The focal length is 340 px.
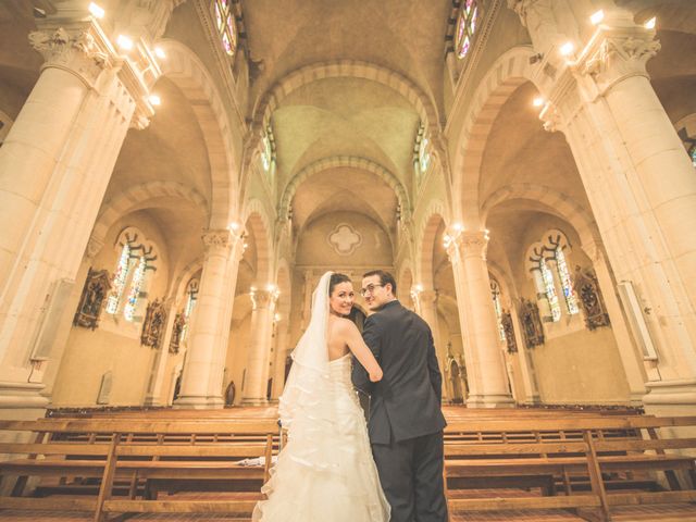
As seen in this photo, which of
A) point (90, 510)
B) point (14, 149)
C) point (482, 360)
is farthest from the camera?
point (482, 360)

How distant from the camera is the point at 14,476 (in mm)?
3090

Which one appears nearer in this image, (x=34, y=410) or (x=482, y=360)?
(x=34, y=410)

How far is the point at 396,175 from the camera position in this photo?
1617cm

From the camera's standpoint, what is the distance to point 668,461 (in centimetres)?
292

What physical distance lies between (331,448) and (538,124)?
10.0m

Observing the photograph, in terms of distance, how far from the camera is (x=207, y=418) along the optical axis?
486 centimetres

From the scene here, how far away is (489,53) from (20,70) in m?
10.1

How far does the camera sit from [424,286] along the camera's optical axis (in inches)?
539

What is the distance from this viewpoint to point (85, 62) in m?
3.98

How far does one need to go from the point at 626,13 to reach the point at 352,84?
36.0ft

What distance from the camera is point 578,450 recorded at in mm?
2549

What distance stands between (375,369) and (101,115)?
4.58 m

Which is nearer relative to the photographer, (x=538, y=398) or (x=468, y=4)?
(x=468, y=4)

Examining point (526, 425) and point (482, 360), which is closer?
point (526, 425)

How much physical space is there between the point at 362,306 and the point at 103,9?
57.5ft

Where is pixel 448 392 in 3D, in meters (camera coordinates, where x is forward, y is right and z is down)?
(19.67, 5.74, 7.48)

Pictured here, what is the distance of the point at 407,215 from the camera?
1548 cm

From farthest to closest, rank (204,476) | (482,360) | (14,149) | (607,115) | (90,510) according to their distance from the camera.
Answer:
1. (482,360)
2. (607,115)
3. (14,149)
4. (204,476)
5. (90,510)

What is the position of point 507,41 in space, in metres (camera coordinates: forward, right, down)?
(6.89, 3.18, -4.38)

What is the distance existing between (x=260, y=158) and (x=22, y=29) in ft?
22.1

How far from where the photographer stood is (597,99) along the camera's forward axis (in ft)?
14.0

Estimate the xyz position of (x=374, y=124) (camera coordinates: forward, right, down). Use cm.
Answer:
(1526, 118, -604)
